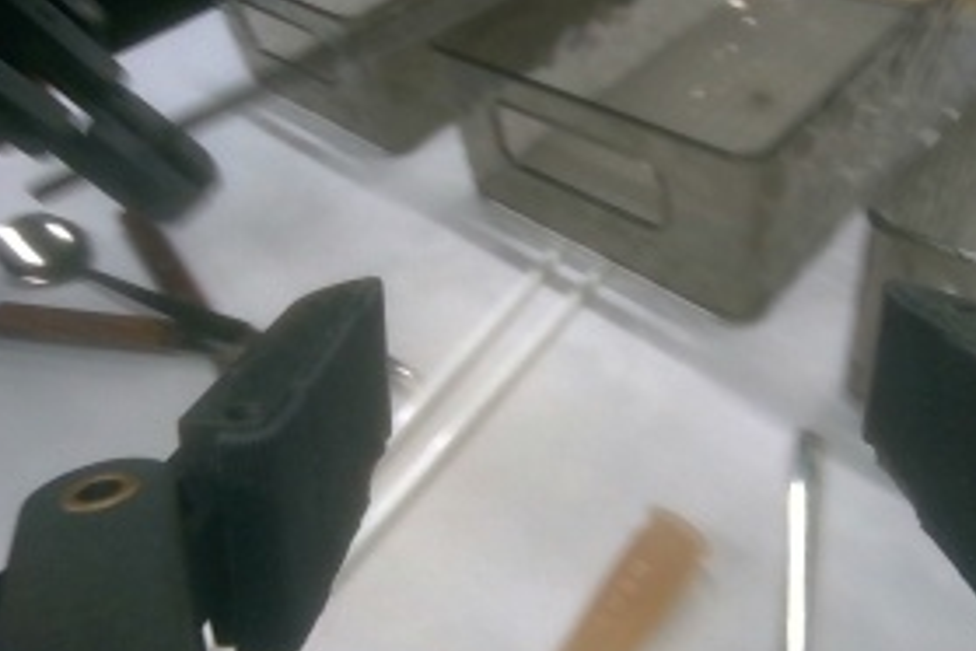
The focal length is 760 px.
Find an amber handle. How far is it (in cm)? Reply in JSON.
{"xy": [655, 568], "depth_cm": 20.1}
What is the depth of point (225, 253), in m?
0.35
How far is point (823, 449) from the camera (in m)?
0.24
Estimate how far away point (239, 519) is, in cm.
6.5
